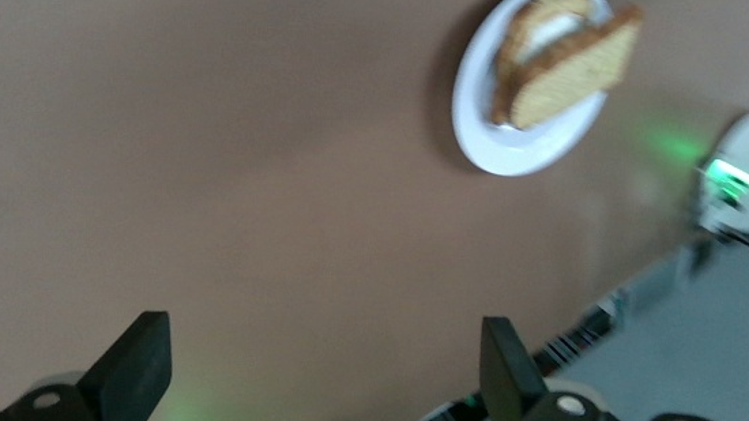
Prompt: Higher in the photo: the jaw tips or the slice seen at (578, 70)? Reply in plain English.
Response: In the photo, the slice seen at (578, 70) appears higher than the jaw tips.

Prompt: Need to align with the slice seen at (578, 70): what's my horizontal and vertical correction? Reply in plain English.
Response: Move the gripper 22.5 cm right and 10.6 cm up.

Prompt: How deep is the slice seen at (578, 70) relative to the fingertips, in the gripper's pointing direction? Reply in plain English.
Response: Something like 36.7 cm.

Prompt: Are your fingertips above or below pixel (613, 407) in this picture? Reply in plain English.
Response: The fingertips appear above pixel (613, 407) in the picture.

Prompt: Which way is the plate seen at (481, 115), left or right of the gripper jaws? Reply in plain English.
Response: Going by the photo, right.

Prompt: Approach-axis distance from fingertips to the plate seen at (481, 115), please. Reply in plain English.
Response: Around 41.3 cm to go.

